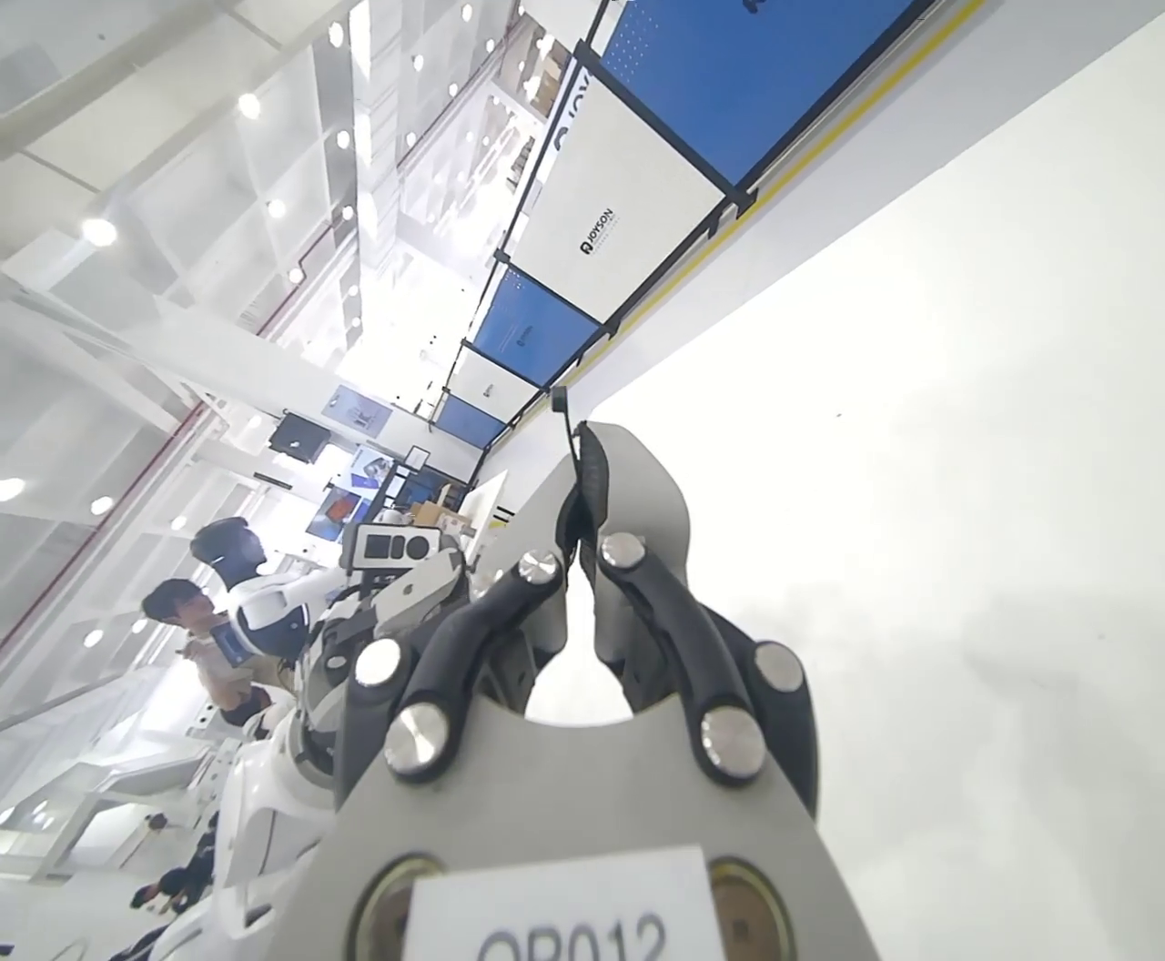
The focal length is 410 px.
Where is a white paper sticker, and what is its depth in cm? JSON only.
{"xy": [644, 905], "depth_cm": 4.4}
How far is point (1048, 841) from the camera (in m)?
0.14
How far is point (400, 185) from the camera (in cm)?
463.0
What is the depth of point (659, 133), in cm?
176.5
